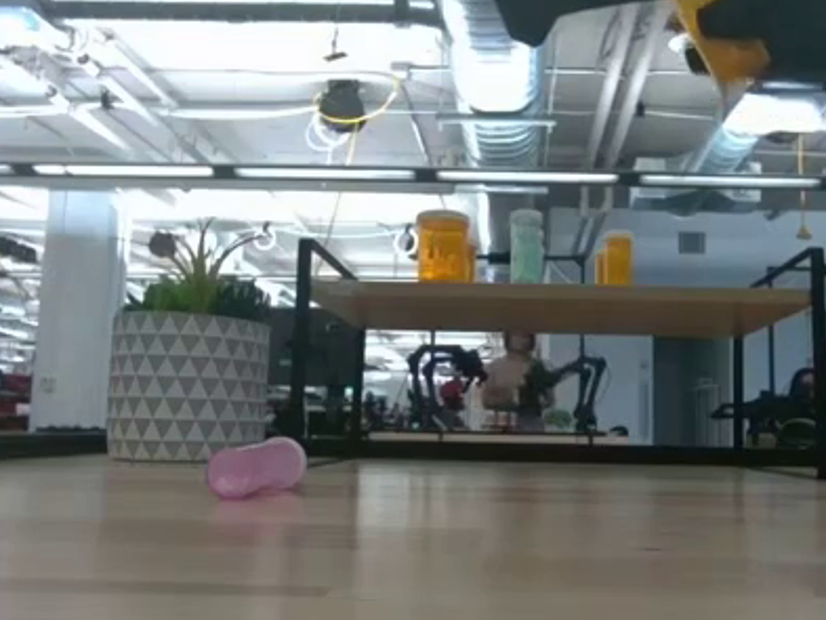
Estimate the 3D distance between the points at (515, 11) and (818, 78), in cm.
15.5
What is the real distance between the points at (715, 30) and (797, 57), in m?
0.051
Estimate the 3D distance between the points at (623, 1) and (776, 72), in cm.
8.4
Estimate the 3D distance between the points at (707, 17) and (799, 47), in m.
0.054
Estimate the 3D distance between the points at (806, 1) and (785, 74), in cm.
4.6
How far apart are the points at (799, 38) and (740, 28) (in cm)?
4.9
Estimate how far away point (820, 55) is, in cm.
29.1
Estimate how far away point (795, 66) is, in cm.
29.1
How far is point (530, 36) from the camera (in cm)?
37.3
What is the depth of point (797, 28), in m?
0.256
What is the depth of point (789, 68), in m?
0.291
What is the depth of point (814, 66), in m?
0.290
